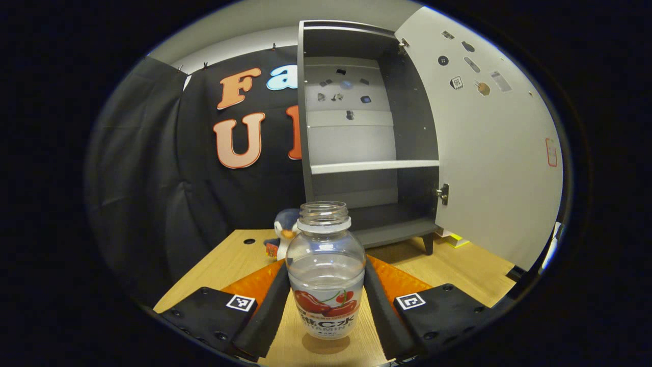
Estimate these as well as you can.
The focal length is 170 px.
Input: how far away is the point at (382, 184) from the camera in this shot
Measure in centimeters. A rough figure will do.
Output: 64 centimeters
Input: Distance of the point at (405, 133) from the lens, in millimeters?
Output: 537 millimeters
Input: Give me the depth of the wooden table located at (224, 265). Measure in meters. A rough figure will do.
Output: 0.44 meters
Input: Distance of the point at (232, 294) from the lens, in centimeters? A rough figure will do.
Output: 6 centimeters
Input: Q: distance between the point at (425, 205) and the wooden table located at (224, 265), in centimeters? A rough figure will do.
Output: 73 centimeters
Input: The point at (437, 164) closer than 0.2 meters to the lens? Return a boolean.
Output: false
